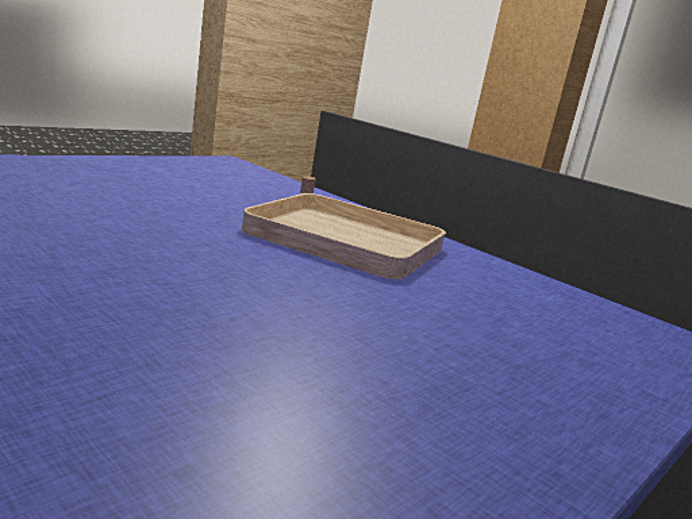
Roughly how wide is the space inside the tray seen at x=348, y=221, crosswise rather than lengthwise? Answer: Around 8.9 inches.
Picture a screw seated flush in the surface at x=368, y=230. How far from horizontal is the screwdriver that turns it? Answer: Around 88°.
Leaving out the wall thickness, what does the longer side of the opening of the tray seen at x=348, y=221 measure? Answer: Around 10.6 inches.
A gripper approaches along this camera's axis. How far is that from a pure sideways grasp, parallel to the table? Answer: Around 18°.
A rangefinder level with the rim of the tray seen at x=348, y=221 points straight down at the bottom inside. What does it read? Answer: Around 1.1 inches.
